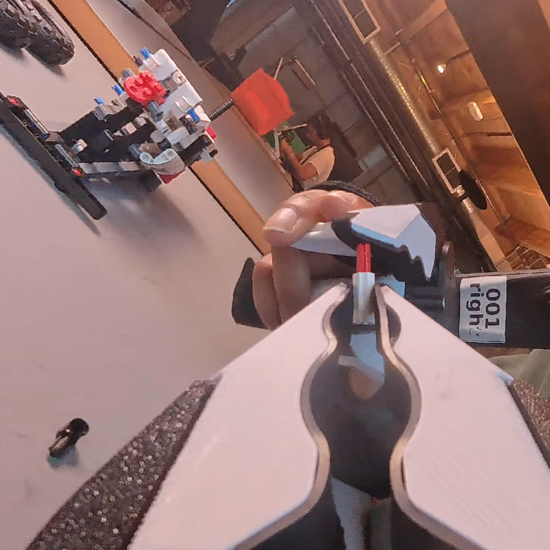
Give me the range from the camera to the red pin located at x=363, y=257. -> 14.2 centimeters
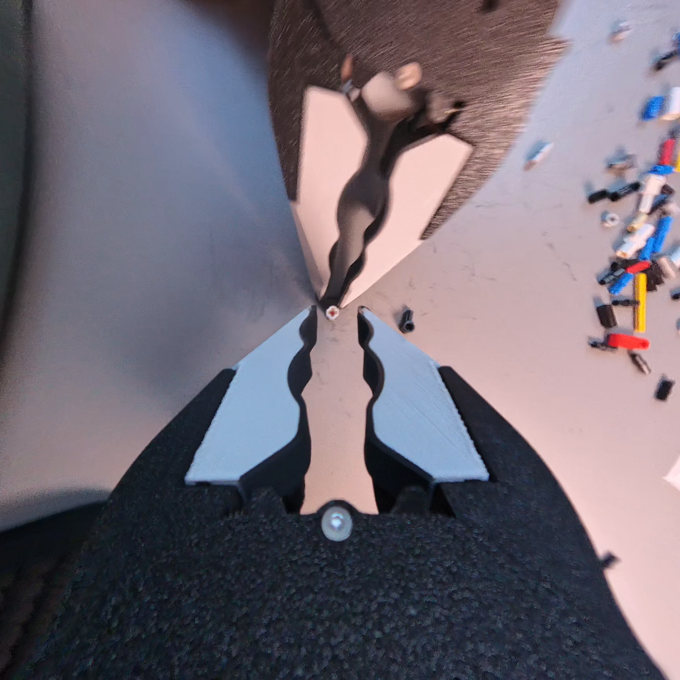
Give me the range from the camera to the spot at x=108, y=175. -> 17.1 centimeters
